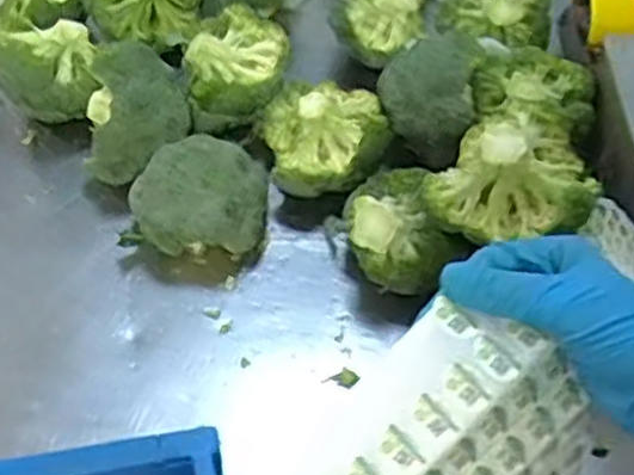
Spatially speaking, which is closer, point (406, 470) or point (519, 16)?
point (406, 470)

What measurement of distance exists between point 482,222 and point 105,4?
20.17 inches

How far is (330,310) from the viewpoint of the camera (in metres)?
0.80

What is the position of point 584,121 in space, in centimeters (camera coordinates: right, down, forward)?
(26.5, -11.6, 86.7)

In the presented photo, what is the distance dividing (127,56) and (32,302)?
0.24m

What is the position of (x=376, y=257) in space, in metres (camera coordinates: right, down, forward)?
(0.052, 0.017, 0.764)

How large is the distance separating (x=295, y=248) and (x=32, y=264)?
0.25m

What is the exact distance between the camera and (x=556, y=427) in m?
0.46

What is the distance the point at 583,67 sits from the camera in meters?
0.89

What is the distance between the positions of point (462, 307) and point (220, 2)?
0.69 m

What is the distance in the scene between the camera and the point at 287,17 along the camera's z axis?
1.11 meters

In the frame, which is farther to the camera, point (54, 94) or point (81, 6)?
point (81, 6)

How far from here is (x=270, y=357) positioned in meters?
0.77

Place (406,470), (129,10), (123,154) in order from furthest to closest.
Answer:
1. (129,10)
2. (123,154)
3. (406,470)

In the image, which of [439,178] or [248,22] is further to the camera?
[248,22]

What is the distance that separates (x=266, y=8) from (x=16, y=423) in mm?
579

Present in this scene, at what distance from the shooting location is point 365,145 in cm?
81.8

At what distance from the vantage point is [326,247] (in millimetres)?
846

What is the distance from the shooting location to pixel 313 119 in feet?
2.75

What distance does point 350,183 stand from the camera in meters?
0.84

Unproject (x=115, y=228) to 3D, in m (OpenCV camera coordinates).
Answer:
(-0.194, -0.009, 0.841)

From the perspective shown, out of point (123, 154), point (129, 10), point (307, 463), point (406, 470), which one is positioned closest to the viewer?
point (406, 470)

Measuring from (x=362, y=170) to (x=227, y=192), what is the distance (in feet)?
0.44
